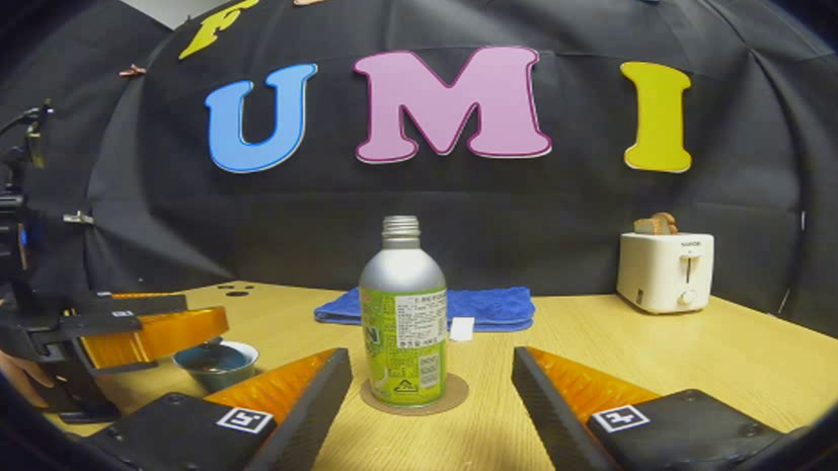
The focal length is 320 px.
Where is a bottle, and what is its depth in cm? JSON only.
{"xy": [400, 284], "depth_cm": 23.0}
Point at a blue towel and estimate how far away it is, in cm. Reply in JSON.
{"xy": [499, 309], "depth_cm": 48.9}
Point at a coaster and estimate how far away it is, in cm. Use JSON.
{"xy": [454, 392], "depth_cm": 27.1}
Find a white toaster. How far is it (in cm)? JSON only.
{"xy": [666, 260], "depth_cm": 38.6}
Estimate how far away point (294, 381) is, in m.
0.111
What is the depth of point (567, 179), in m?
0.554
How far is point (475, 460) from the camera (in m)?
0.165
